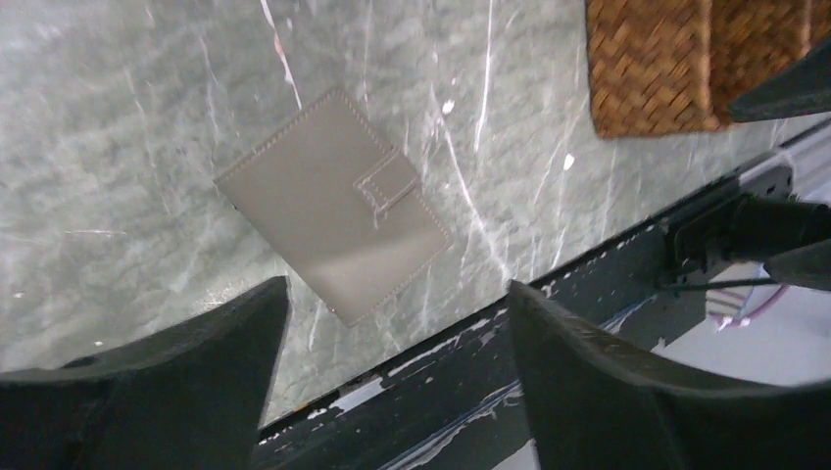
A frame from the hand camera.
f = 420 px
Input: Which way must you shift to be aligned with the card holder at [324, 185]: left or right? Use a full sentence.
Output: Compared with the jaws, the card holder is off to the left.
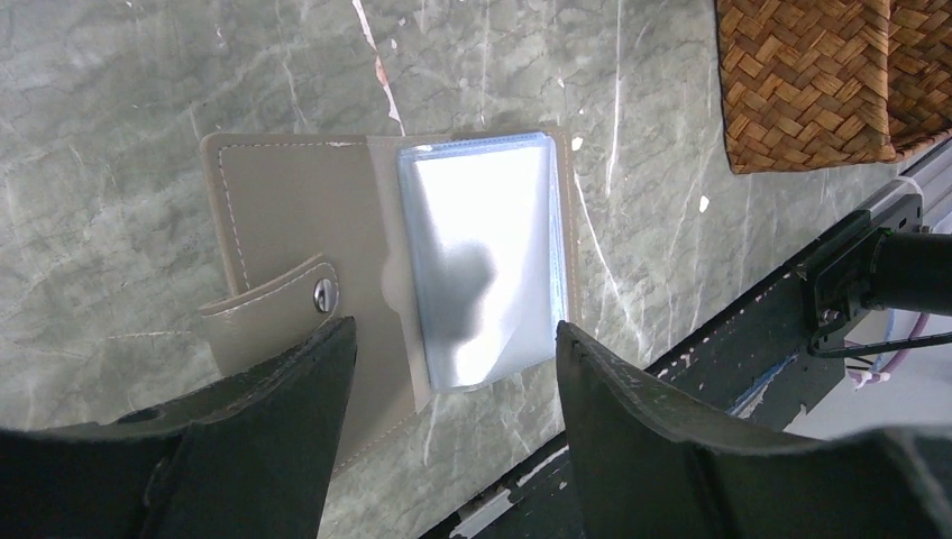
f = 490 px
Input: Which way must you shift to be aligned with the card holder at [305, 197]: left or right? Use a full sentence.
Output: Compared with the jaws, the card holder at [305, 197] is off to the left.
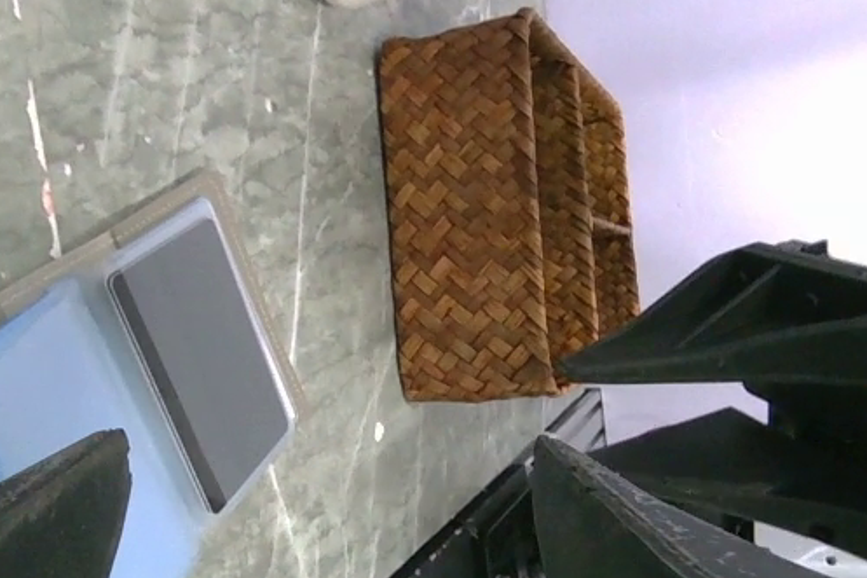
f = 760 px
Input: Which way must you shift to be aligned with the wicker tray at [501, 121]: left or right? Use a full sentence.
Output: Compared with the jaws, the wicker tray is off to the right.
